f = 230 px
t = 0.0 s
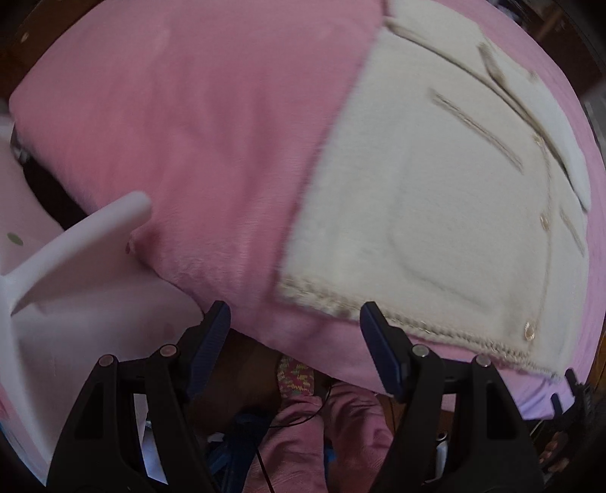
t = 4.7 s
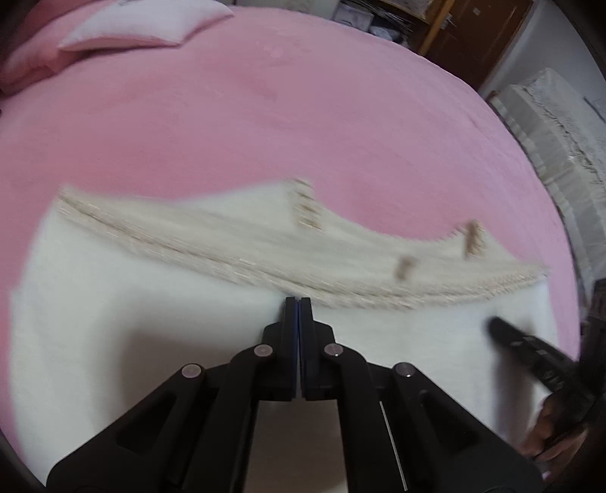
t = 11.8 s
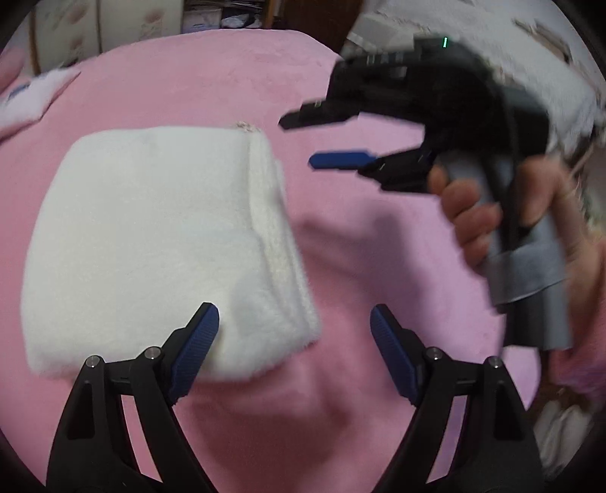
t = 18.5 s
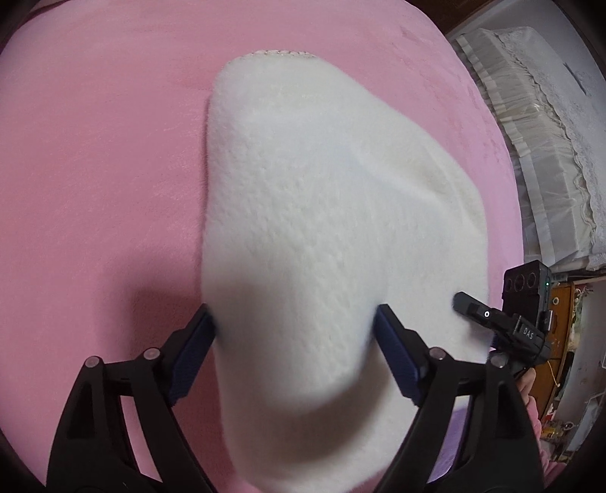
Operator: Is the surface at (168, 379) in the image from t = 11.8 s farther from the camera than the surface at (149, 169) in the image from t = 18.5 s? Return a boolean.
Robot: false
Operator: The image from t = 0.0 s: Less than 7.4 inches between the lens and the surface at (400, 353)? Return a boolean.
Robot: true
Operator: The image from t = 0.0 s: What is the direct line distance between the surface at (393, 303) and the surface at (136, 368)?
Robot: around 7.1 inches
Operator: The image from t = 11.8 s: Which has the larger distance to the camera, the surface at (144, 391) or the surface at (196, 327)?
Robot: the surface at (196, 327)
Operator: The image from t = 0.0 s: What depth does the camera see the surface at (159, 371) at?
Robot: around 2.4 inches
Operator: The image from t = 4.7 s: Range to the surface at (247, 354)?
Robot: around 2.9 inches
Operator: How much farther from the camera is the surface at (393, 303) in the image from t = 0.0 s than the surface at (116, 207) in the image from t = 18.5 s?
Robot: 1.9 inches
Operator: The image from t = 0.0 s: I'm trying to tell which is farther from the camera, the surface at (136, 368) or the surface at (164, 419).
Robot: the surface at (136, 368)
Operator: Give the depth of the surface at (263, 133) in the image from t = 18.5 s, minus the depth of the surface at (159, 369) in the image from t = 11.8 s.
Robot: 2.4 inches
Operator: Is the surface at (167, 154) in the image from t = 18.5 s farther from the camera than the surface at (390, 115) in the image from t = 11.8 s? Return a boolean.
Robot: true
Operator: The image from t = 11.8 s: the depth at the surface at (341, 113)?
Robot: around 5.0 inches
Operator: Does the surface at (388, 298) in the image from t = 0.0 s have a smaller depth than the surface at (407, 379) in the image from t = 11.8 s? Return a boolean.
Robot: false
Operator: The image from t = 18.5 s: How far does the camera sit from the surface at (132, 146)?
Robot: around 5.4 inches
